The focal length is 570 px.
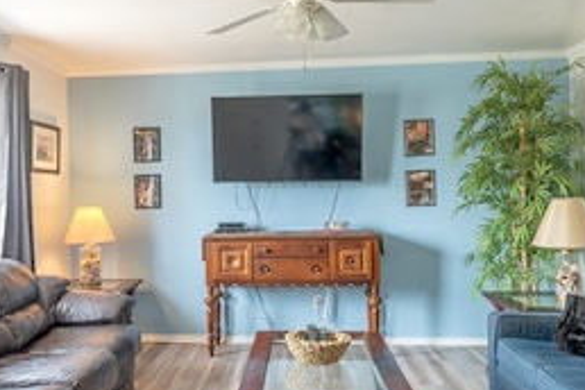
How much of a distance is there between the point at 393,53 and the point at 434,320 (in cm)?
229

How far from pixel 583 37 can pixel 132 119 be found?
12.2 ft

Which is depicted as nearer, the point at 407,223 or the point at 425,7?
the point at 425,7

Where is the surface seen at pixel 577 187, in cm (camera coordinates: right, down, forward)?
(209, -6, 442)

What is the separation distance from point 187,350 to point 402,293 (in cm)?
190

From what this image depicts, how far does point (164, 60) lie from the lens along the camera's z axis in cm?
474

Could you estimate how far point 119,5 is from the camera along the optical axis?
3336 millimetres

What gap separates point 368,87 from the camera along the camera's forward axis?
496 cm

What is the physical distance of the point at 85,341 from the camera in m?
3.16

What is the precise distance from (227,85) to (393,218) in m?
1.86

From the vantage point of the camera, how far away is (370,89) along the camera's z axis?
4.96 m

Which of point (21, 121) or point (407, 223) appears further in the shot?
point (407, 223)

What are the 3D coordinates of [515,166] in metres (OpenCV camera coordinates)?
(1.64, -0.21, 4.38)

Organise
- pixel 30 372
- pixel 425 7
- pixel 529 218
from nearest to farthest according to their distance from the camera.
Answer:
pixel 30 372
pixel 425 7
pixel 529 218

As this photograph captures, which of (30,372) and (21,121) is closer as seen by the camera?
(30,372)

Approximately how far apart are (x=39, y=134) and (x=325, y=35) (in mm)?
2667

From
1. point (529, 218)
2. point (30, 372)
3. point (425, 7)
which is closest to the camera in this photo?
point (30, 372)

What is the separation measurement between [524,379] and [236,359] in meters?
2.25

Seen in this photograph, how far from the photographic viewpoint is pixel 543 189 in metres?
4.35

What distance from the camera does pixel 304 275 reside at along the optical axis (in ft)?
14.6

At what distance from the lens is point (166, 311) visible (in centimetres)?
500

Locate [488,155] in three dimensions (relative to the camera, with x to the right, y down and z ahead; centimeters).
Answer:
(146, -30, 445)

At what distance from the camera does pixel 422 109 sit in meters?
4.96
